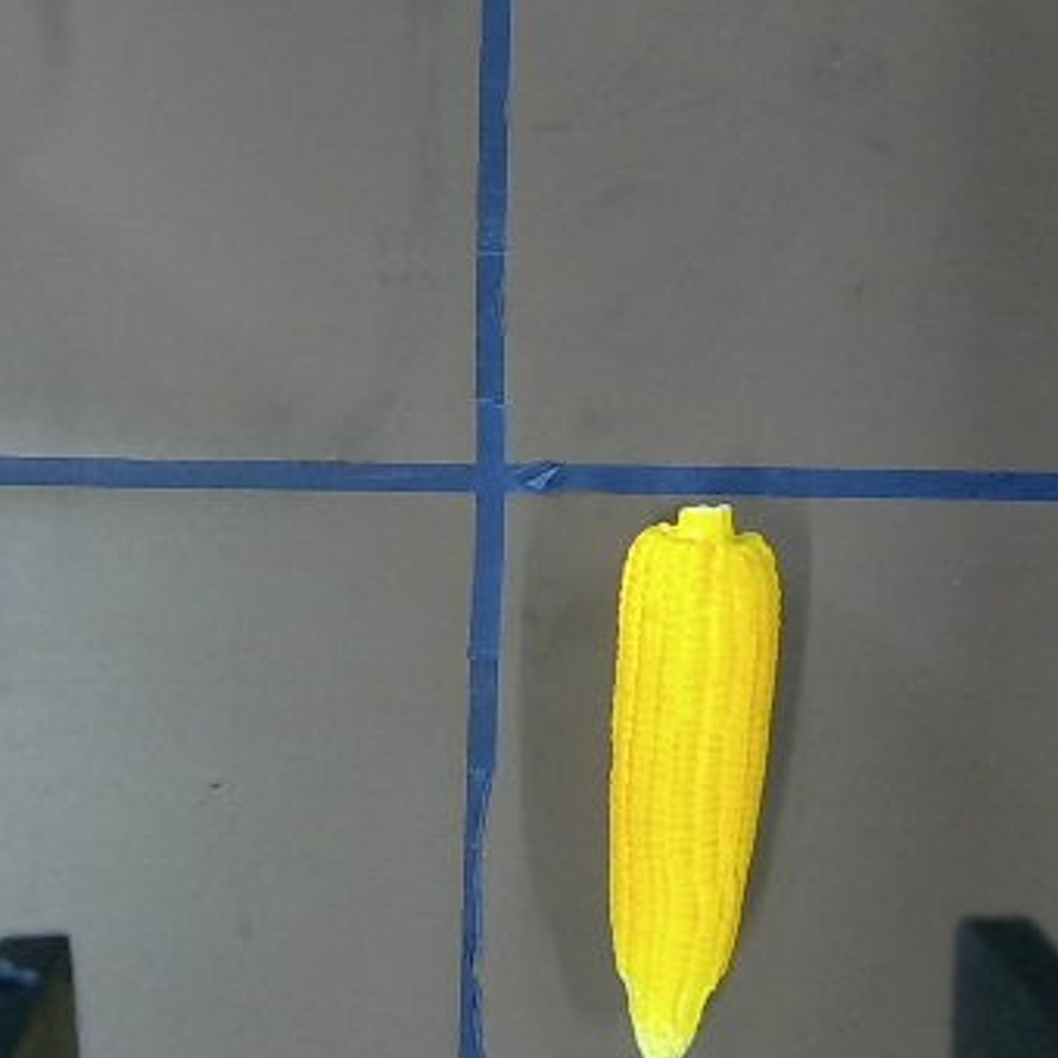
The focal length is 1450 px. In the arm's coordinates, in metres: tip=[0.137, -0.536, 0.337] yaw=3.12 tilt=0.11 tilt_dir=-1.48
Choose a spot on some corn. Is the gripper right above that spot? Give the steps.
Corn: pixel (698, 583)
Spot straight below the gripper: (456, 612)
Offset right in the picture ≈ 0.075 m
Offset up in the picture ≈ 0.013 m
Picture right, in the arm's axes = (cos(yaw), sin(yaw)) = (cos(3.12), sin(3.12)) = (-1.000, 0.022)
Picture up, in the arm's axes = (-sin(yaw), cos(yaw)) = (-0.022, -1.000)
Move = offset right · picture right + offset up · picture up = 0.075 · (-1.000, 0.022) + 0.013 · (-0.022, -1.000) = (-0.075, -0.011) m
Target = tip + move = (0.137, -0.536) + (-0.075, -0.011) = (0.062, -0.547) m
Distance to move = √((-0.075)² + (-0.011)²) = 0.076 m
Lined up (within 0.02 m)? 0.076 ≥ 0.02, so no
